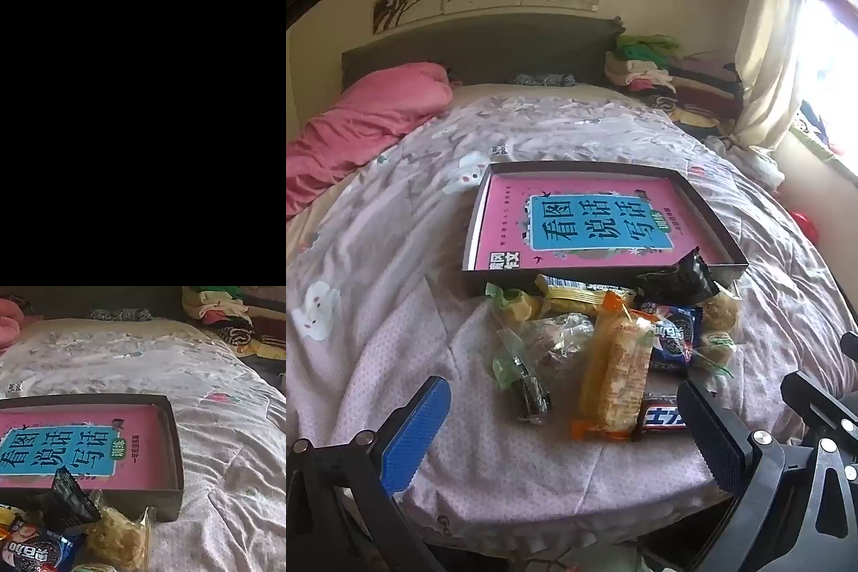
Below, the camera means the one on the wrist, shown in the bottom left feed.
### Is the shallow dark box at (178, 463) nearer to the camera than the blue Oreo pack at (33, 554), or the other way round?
the blue Oreo pack

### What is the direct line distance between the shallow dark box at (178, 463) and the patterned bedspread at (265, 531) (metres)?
0.12 metres

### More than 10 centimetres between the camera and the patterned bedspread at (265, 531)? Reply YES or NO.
YES

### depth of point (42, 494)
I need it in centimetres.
24 centimetres

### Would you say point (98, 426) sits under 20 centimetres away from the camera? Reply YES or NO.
NO

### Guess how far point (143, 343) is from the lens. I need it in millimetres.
962 millimetres

